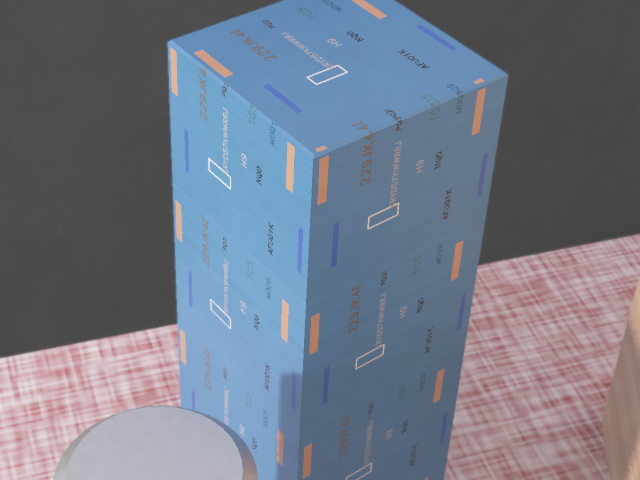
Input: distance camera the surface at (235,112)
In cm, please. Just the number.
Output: 36.8
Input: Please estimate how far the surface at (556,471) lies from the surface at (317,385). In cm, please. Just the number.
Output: 15.7
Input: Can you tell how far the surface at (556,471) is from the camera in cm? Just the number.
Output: 52.1
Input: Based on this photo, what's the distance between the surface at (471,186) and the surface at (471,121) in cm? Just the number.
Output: 2.6
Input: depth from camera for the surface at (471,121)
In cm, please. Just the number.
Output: 38.0
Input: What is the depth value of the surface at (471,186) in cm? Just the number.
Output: 39.8
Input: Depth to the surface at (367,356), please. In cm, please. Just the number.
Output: 41.3
